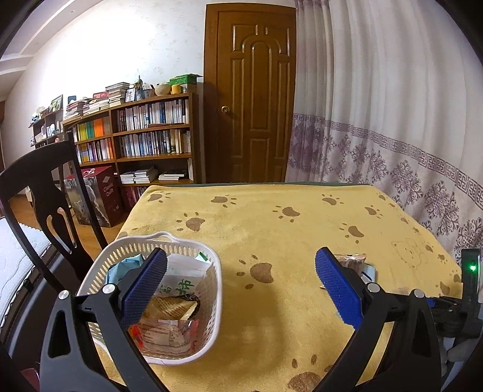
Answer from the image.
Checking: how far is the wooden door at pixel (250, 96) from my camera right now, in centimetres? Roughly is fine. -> 151 cm
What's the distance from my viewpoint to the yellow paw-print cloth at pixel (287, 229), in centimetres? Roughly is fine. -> 38 cm
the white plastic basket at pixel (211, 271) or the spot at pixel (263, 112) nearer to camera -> The white plastic basket at pixel (211, 271)
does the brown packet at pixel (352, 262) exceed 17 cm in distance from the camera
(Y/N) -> Y
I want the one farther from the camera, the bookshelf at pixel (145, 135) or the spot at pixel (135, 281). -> The bookshelf at pixel (145, 135)
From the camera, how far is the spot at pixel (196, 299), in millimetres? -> 181 mm
